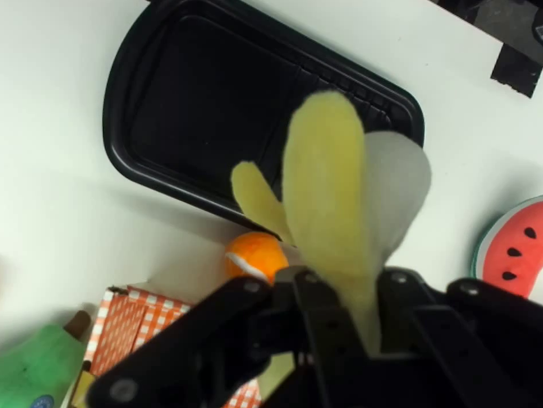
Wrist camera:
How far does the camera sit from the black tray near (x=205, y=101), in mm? around 336 mm
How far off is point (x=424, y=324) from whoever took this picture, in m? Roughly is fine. around 0.10 m
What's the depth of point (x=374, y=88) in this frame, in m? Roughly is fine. around 0.34 m
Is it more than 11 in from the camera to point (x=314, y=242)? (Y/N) N
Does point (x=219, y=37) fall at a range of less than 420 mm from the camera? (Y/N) Y
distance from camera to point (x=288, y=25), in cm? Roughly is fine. around 35 cm
